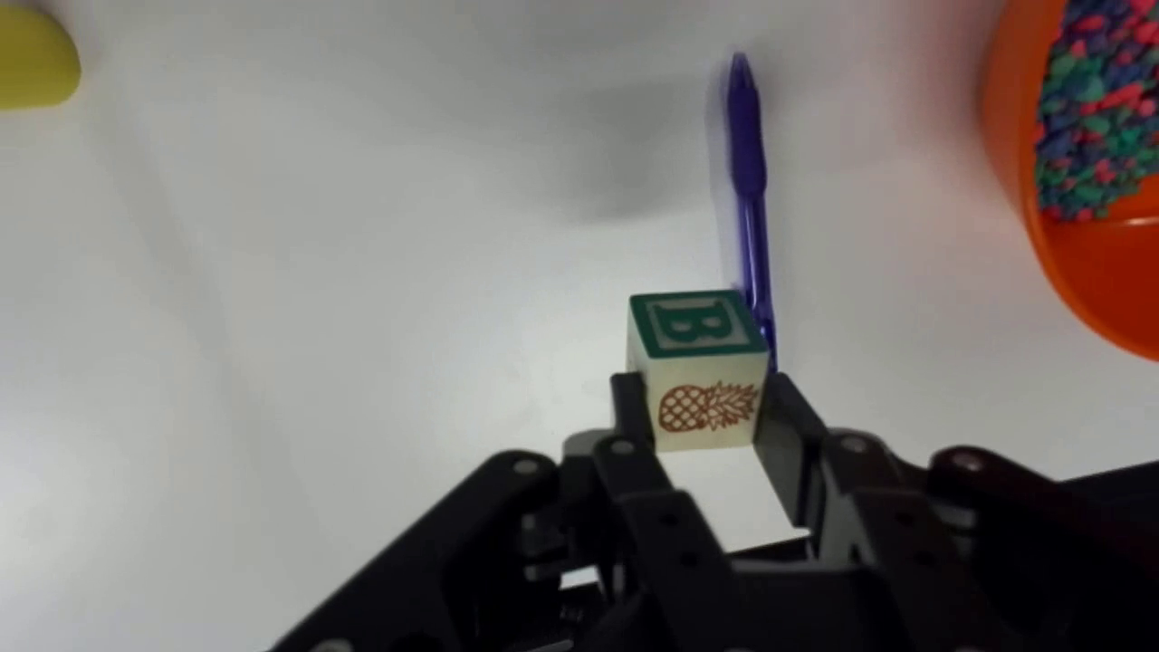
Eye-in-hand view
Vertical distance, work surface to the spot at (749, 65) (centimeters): 0.0
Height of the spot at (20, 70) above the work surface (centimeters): 2.8
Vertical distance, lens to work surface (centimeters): 23.7
